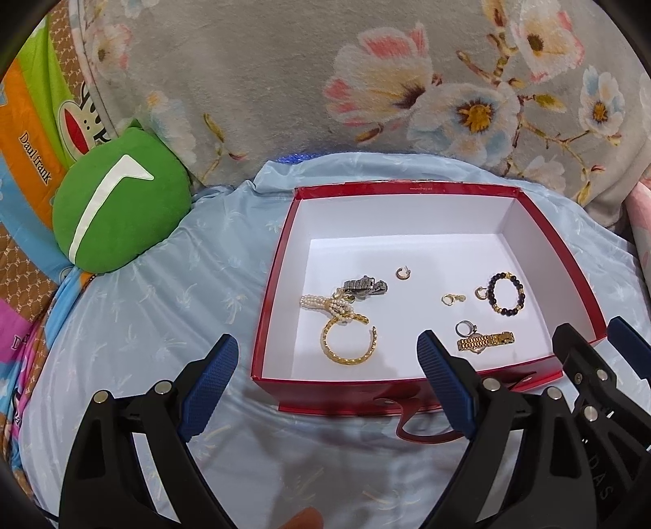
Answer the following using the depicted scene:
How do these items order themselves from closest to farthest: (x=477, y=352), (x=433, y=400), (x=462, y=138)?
(x=433, y=400)
(x=477, y=352)
(x=462, y=138)

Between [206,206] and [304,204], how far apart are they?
10.48 inches

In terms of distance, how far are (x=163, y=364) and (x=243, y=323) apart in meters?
0.12

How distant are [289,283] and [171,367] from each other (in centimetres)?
18.3

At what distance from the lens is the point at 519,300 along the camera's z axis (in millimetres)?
246

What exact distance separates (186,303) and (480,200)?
1.433 feet

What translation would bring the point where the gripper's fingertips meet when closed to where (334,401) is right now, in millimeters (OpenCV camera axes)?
(7, 70, 40)

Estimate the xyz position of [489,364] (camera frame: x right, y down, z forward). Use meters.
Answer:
(0.172, 0.105, 0.207)

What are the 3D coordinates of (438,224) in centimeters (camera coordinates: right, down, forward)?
(16.2, -5.8, 33.3)

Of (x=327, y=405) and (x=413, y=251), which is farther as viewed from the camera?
(x=413, y=251)

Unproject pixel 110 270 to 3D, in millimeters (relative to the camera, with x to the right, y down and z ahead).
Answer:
(-456, 13, 385)

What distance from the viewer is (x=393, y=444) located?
0.17 metres

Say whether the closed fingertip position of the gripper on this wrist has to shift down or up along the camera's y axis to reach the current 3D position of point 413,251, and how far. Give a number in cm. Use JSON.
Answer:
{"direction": "up", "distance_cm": 5.3}

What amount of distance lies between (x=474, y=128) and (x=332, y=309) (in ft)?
1.25

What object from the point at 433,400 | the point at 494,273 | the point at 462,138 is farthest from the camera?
the point at 462,138

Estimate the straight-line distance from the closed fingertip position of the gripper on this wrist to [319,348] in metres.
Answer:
0.13

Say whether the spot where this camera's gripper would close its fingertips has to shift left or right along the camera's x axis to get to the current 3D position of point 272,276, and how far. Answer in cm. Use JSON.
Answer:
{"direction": "left", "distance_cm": 4.5}

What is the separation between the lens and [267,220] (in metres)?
0.41

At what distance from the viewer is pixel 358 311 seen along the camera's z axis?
277 mm

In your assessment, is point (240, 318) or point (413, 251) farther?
point (413, 251)

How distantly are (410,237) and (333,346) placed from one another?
0.20 metres

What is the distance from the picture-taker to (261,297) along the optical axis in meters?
0.31

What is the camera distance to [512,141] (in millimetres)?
329

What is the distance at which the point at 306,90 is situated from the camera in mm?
335

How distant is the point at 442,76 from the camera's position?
0.897 ft

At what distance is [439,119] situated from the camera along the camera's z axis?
0.34 m

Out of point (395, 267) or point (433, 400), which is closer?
point (433, 400)
